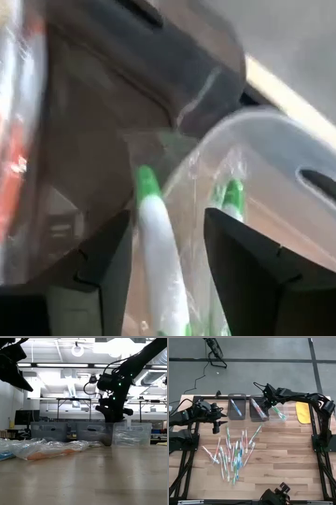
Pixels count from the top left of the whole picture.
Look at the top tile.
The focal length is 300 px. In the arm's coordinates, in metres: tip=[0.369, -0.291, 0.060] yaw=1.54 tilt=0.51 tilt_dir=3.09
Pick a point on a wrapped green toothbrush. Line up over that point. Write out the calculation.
Wrapped green toothbrush: at (156, 232)
Where the gripper would land: (170, 220)
Gap right in the picture ≈ -0.005 m
Gap up in the picture ≈ -0.004 m
Picture right, in the arm's axes = (cos(yaw), sin(yaw)) = (cos(1.54), sin(1.54)) = (0.031, 1.000)
Picture up, in the arm's axes = (-sin(yaw), cos(yaw)) = (-1.000, 0.031)
Move = gap right × picture right + gap up × picture up = -0.005 × (0.031, 1.000) + (-0.004) × (-1.000, 0.031) = (0.004, -0.005) m
Target = tip + move = (0.369, -0.291) + (0.004, -0.005) = (0.373, -0.296) m
Length of the move = √(0.004² + (-0.005)²) = 0.006 m
Already lined up (within 0.02 m)? 0.006 < 0.02, so yes
